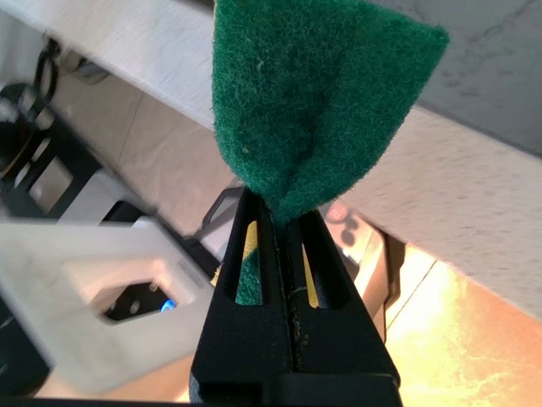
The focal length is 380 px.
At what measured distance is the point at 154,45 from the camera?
1.364ft

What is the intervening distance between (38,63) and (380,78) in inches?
84.89

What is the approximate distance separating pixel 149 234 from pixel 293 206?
1.181ft

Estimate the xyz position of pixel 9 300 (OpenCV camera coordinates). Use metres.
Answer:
(-0.149, 0.055, 0.203)

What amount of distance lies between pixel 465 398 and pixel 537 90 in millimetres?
1044

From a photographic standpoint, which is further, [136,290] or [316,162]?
[136,290]

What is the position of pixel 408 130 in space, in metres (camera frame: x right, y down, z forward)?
(0.111, -0.059, 0.321)

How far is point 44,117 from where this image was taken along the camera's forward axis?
51.1 cm

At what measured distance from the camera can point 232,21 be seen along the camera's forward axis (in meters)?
0.094

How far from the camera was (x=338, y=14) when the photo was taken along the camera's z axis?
3.73 inches

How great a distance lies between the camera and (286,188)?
0.343 feet

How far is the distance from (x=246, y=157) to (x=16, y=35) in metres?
2.325

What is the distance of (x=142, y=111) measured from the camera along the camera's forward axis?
160.5 cm

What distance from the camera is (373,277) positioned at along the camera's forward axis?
0.993 meters

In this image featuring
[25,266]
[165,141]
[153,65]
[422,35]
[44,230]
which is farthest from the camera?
[165,141]

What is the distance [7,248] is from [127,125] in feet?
5.016

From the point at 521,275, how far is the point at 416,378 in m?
1.094

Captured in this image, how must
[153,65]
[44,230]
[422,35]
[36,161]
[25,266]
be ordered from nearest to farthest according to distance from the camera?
[422,35], [25,266], [44,230], [153,65], [36,161]

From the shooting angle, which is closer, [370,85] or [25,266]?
[370,85]

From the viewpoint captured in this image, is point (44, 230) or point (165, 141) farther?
point (165, 141)

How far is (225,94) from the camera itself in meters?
0.099

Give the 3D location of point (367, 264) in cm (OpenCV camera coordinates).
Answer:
(24.2, 15.5, 99.3)

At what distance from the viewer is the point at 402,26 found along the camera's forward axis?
0.094m
